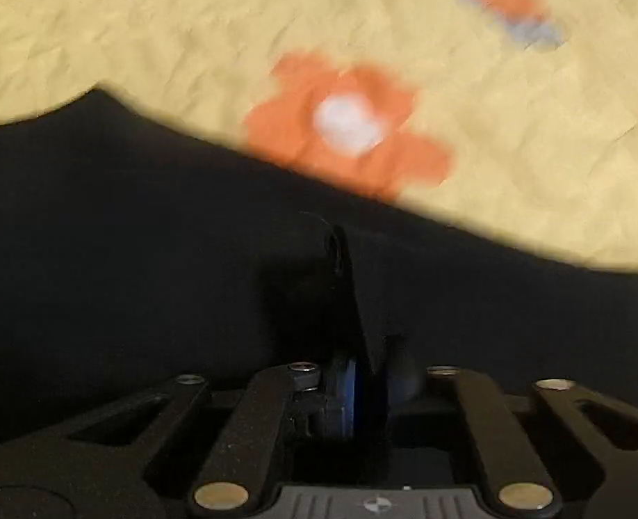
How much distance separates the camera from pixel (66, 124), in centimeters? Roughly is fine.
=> It's roughly 17 centimeters from the lens.
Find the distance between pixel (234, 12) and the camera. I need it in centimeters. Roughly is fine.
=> Approximately 24 centimeters.
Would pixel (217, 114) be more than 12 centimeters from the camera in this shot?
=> yes
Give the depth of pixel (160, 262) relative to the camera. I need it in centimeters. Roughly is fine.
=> Approximately 16 centimeters.
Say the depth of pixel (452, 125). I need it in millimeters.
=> 250 millimeters or so.
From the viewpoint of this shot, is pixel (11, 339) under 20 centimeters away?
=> yes
